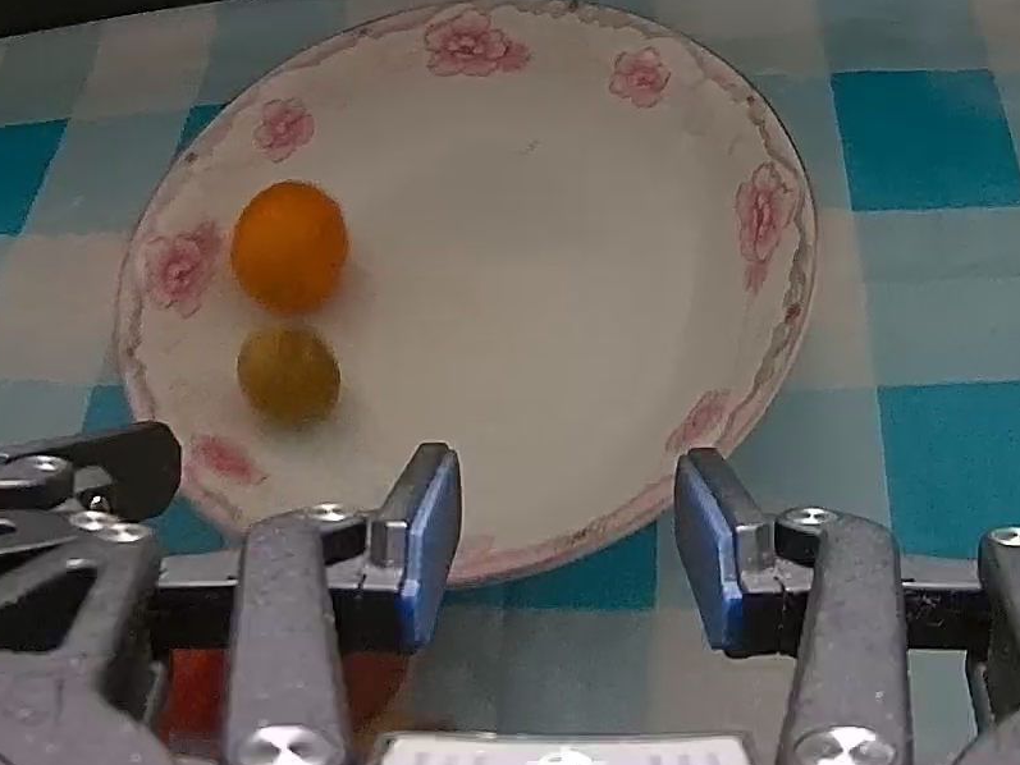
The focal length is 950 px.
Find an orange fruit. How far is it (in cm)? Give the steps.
Position in the image: (291, 246)
Endpoints: (261, 303), (318, 189)
Apparent size = sqrt((318 - 261)**2 + (303 - 189)**2) = 127 px
Actual size ~ 3.5 cm
Distance = focal length * actual size / apparent size = 950 * 3.5 / 127 = 26.2 cm
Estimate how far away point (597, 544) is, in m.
0.184
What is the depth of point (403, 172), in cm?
28.6
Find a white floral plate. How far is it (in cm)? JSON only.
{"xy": [575, 292], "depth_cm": 25.6}
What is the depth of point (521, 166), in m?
0.282
